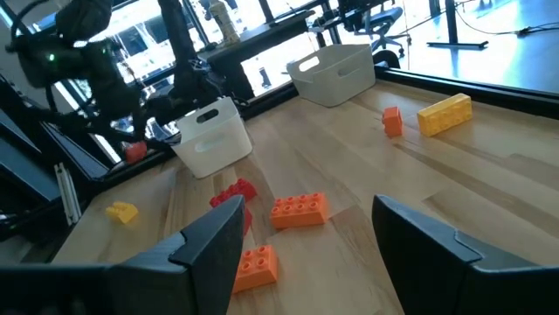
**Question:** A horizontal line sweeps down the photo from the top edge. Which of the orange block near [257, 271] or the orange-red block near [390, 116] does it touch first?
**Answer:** the orange-red block

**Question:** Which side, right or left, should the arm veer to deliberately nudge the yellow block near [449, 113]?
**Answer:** right

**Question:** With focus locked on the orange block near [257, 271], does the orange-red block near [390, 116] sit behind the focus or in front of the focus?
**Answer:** behind the focus

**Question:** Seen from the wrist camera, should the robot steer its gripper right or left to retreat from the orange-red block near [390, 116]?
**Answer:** left

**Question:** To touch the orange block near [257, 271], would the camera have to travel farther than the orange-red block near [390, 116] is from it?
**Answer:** no

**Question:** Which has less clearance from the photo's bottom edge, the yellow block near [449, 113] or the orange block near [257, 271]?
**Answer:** the orange block

